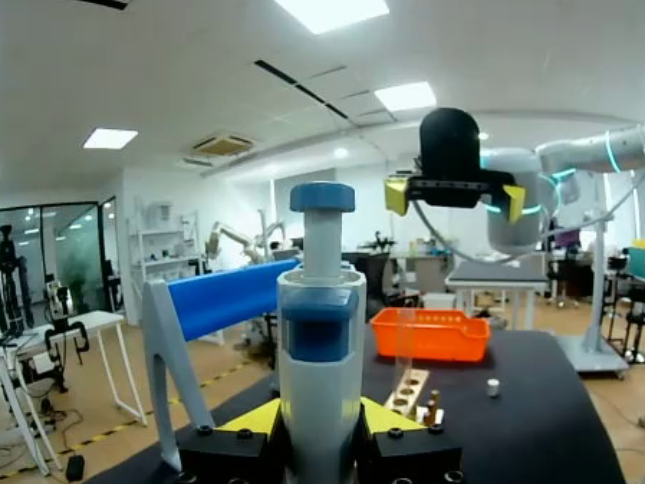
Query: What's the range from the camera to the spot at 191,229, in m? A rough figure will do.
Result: Approximately 5.08 metres.
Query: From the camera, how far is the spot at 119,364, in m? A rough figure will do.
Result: 2.50 metres or so.
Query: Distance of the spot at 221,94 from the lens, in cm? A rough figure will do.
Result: Approximately 274 centimetres.
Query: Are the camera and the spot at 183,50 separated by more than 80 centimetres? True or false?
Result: true
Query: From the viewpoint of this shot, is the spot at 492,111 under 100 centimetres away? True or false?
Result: false
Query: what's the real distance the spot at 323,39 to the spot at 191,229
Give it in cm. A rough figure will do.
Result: Roughly 406 centimetres in a straight line.
